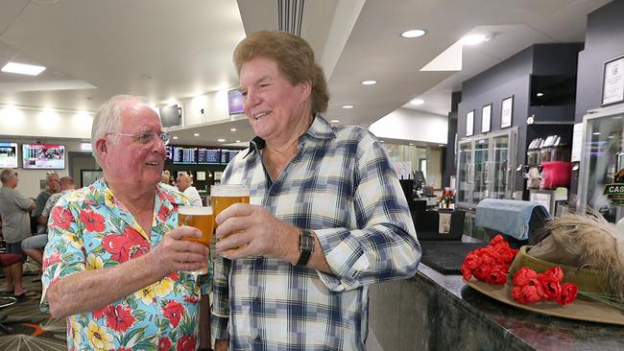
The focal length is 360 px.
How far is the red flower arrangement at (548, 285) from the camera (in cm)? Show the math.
Edge pixels: (511, 289), (578, 291)
Physical size ≈ 21.0 cm
Apparent size = √((578 - 511)² + (291 - 289)²) = 67 px
Distance = focal length · physical size / apparent size = 360 · 21.0 / 67 = 112.8 cm
